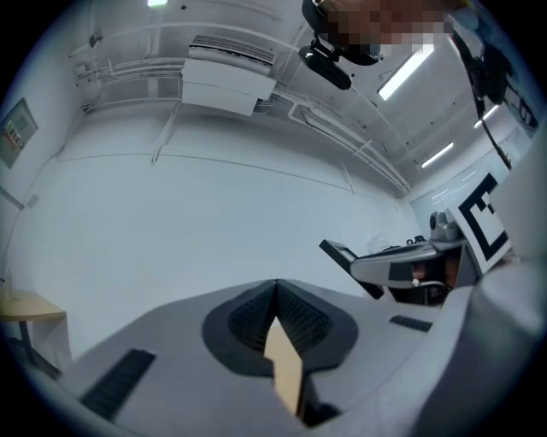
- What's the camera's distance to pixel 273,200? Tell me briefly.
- Pixel 273,200 lies at roughly 1.07 m from the camera.
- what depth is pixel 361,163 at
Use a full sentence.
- Relative to the camera, pixel 361,163 sits at a depth of 2.63 m.
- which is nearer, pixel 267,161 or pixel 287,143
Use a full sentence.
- The nearer to the camera, of pixel 267,161 and pixel 287,143, is pixel 267,161.
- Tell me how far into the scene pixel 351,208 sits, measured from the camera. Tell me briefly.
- The camera depth at pixel 351,208 is 1.53 m.
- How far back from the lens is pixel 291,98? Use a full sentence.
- Relative to the camera, pixel 291,98 sits at a depth of 1.04 m.
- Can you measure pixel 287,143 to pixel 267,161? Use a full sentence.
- The real-world distance between pixel 287,143 and pixel 267,161 is approximately 0.59 m.
